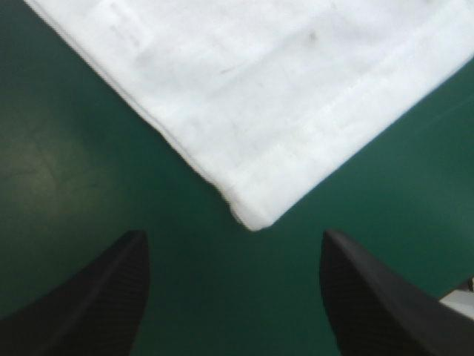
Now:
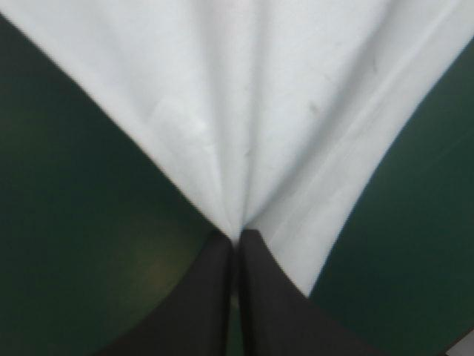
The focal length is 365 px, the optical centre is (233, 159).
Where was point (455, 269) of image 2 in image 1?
[412, 253]
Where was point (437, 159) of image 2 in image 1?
[434, 121]
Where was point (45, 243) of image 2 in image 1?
out of view
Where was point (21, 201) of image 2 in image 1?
out of view
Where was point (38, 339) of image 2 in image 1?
out of view
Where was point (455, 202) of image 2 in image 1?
[437, 177]
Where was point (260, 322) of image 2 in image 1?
on the gripper
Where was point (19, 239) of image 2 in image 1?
out of view
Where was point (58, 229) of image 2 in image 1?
out of view
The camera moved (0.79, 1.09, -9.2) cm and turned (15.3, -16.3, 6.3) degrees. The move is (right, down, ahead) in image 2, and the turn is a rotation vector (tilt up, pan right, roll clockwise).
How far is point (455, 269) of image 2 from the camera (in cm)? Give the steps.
Same point in image 1: (412, 253)
Lens distortion: small
Corrected for the turn = (412, 253) rotated by (-15.3, 16.3, -6.3) degrees = (624, 371)
Shift in x = 624 − 455 = 169 px
Pixels from centre = 624 − 233 = 391 px
Depth = (focal length × move right − pixels from centre × move ahead) ÷ shift = (365 × 0.79 − 391 × (-9.2)) ÷ 169 = (288.35 − (-3597.2)) ÷ 169 = 3885.55 ÷ 169 = 23.0 cm
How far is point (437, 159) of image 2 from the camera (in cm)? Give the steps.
Same point in image 1: (434, 121)
Lens distortion: small
Corrected for the turn = (434, 121) rotated by (-15.3, 16.3, -6.3) degrees = (598, 188)
Shift in x = 598 − 437 = 161 px
Pixels from centre = 598 − 233 = 365 px
Depth = (focal length × move right − pixels from centre × move ahead) ÷ shift = (365 × 0.79 − 365 × (-9.2)) ÷ 161 = (288.35 − (-3358)) ÷ 161 = 3646.35 ÷ 161 = 22.6 cm
